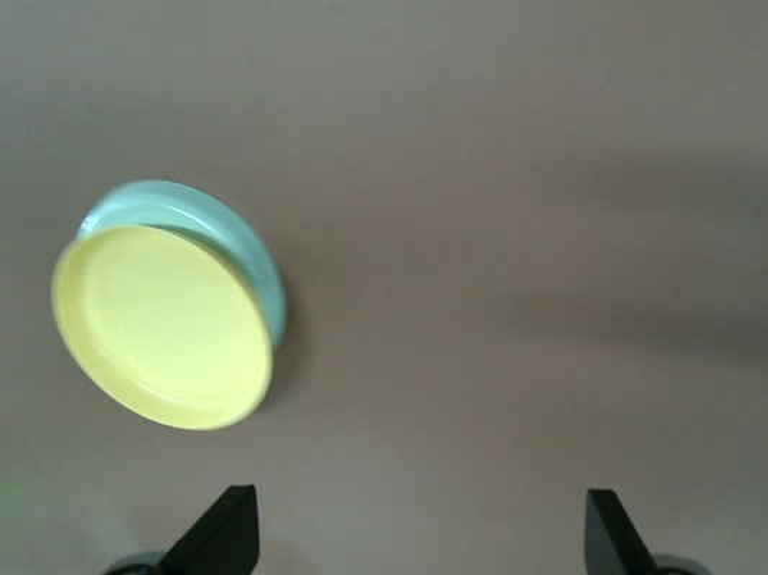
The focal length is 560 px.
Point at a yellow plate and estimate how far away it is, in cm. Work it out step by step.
Location: (162, 323)
Edges: (56, 272), (268, 378)
Apparent size = sqrt((268 - 56)^2 + (378 - 272)^2) = 237 px
True size ≈ 18.3 cm
Distance = focal length * true size / apparent size = 560 * 18.3 / 237 = 43.2 cm
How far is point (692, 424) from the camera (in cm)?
44.4
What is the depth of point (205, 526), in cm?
12.6
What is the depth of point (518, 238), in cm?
40.6
